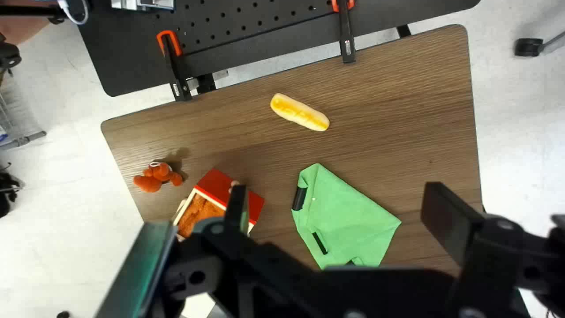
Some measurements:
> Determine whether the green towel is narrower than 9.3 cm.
No
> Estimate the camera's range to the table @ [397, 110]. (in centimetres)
Approx. 50.3 cm
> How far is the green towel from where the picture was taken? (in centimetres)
Approx. 56.8 cm
